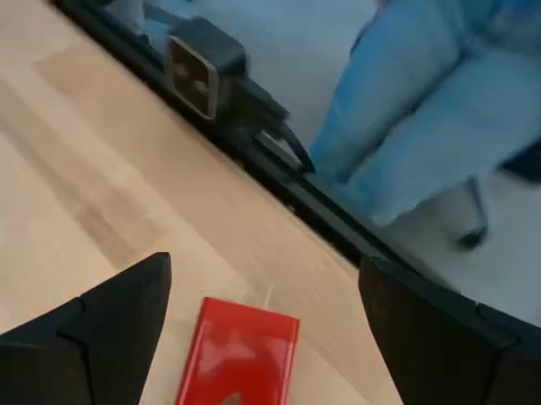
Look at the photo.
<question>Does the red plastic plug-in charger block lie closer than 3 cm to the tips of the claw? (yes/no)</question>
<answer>No.</answer>
